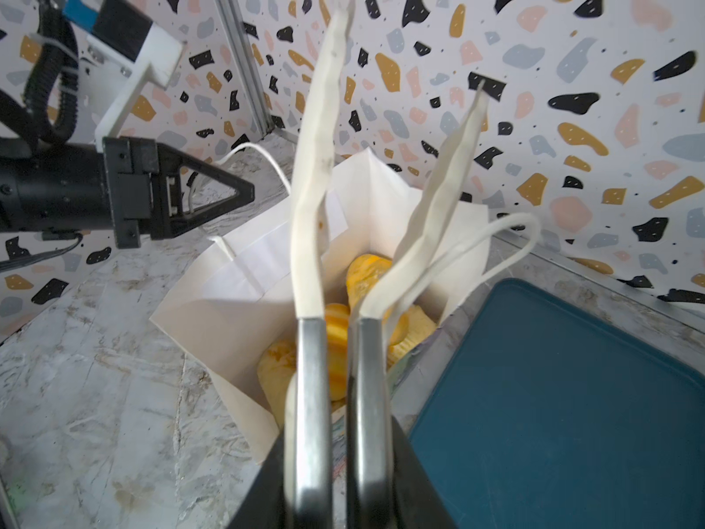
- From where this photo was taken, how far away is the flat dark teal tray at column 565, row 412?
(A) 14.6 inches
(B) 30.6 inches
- A
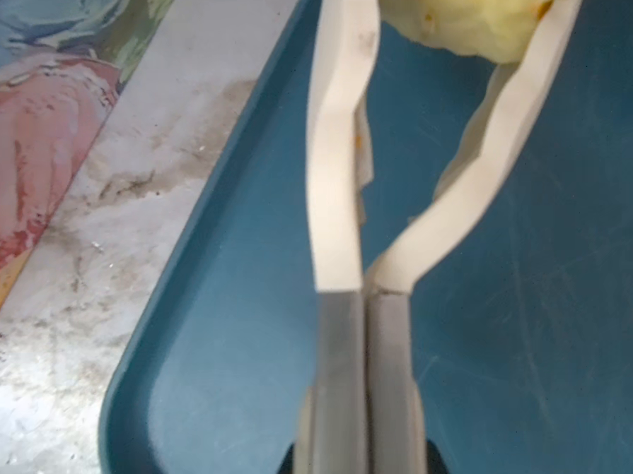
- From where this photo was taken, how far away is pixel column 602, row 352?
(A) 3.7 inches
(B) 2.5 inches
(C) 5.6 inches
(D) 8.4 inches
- C
